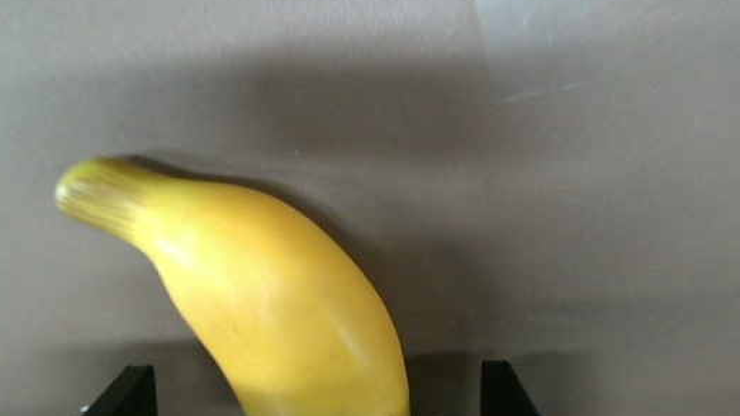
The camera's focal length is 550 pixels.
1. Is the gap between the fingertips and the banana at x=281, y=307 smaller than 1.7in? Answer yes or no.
No.
